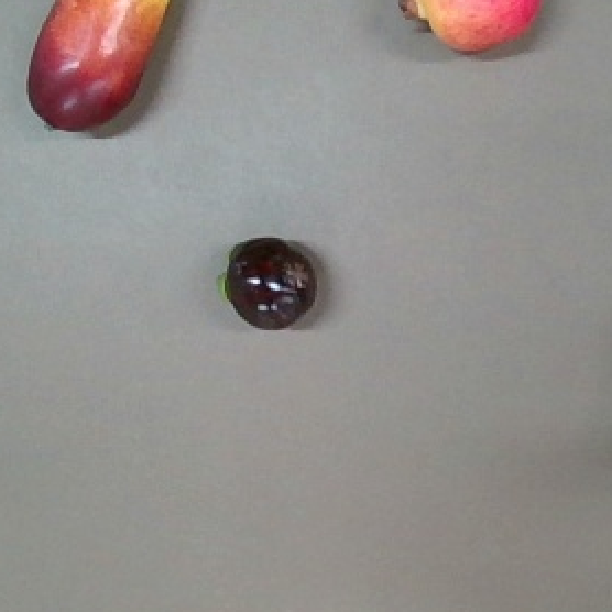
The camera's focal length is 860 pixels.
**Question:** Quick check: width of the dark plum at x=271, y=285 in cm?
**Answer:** 6.1 cm.

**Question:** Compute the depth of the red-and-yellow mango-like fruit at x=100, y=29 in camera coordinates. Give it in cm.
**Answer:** 52.2 cm.

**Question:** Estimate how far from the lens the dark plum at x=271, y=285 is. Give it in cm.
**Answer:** 54.6 cm.

